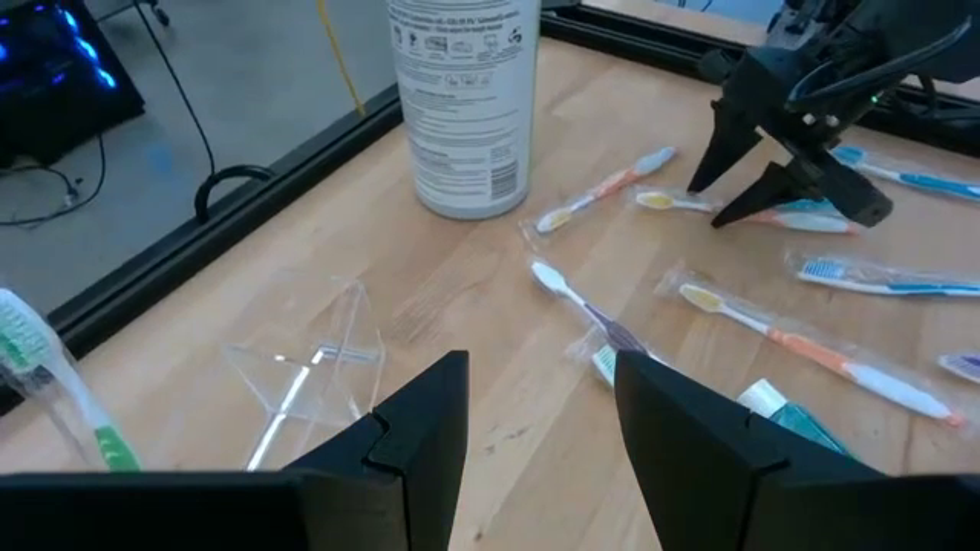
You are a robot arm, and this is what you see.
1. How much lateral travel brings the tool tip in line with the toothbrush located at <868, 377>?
right: 24 centimetres
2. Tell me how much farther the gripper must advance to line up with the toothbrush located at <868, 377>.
19 centimetres
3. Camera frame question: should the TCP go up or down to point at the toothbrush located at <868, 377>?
down
